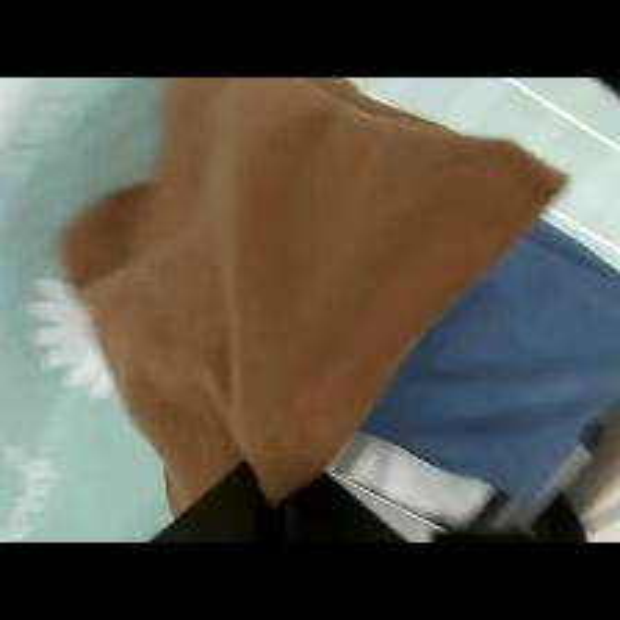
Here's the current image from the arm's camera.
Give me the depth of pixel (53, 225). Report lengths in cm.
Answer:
45.9 cm
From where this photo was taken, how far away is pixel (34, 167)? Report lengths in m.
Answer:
0.452 m
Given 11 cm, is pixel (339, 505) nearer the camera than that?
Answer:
No
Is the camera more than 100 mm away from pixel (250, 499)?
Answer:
Yes
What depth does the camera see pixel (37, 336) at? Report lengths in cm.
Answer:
48.1 cm
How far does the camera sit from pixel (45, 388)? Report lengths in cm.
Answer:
49.2 cm
